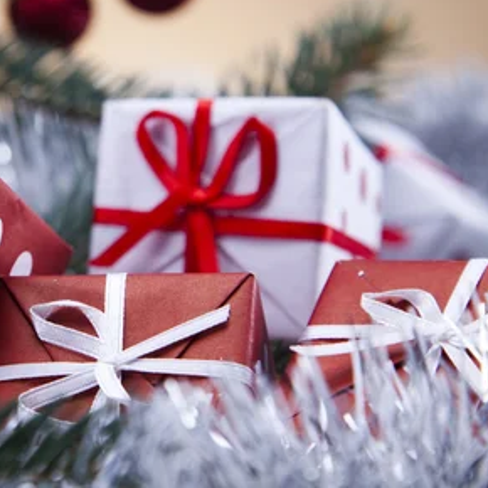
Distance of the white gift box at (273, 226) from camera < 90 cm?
yes

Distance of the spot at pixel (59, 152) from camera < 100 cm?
yes

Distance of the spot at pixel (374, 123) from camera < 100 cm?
yes

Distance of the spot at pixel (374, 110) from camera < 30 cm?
no

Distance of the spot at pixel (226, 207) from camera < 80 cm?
yes

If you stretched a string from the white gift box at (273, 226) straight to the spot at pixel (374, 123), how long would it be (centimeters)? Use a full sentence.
The estimated distance from the spot at pixel (374, 123) to the white gift box at (273, 226) is 14.0 cm.

